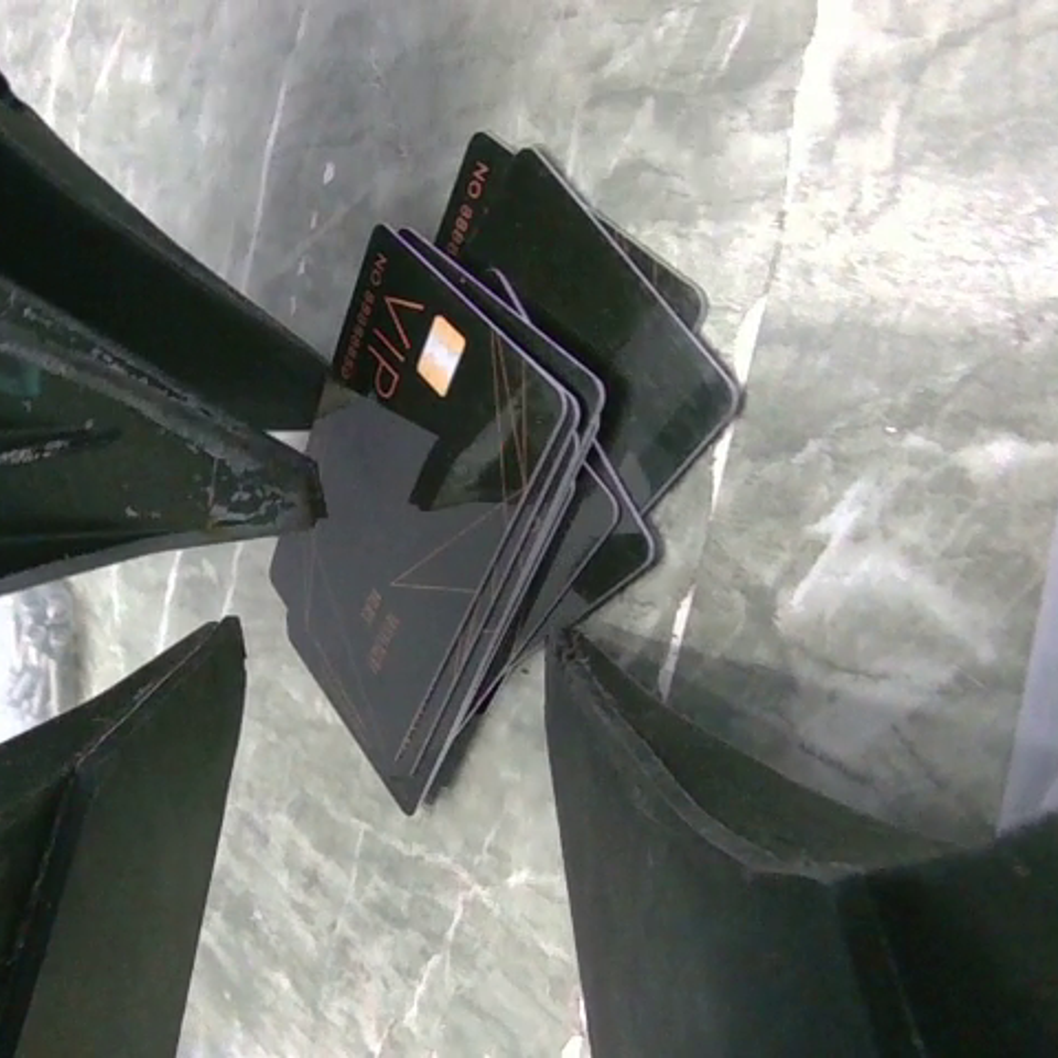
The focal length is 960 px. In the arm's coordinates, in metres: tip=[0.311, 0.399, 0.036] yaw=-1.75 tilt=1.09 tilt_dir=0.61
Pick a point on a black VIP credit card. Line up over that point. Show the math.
Black VIP credit card: at (448, 417)
Spot straight below the gripper: (474, 626)
Gap right in the image ~ -0.005 m
Gap up in the image ~ 0.034 m
Image right, in the arm's axes = (cos(yaw), sin(yaw)) = (cos(-1.75), sin(-1.75)) = (-0.178, -0.984)
Image up, in the arm's axes = (-sin(yaw), cos(yaw)) = (0.984, -0.178)
Move = gap right * image right + gap up * image up = -0.005 * (-0.178, -0.984) + 0.034 * (0.984, -0.178) = (0.034, -0.001) m
Goal = tip + move = (0.311, 0.399) + (0.034, -0.001) = (0.345, 0.398) m
Distance to move = sqrt(0.034**2 + (-0.001)**2) = 0.034 m
Lined up already (within 0.02 m)? 0.034 >= 0.02, so no
